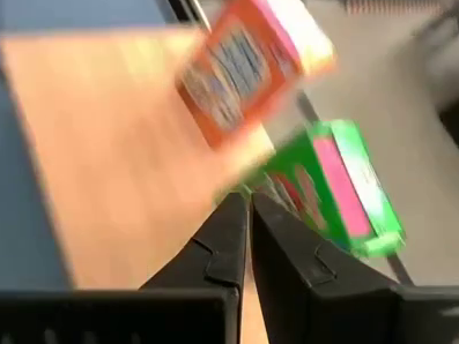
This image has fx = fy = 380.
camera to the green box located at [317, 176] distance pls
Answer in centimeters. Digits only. 19.6
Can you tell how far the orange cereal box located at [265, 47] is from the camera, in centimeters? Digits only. 23.9
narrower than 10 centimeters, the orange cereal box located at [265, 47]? yes
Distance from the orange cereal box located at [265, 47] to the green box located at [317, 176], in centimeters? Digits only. 9.3
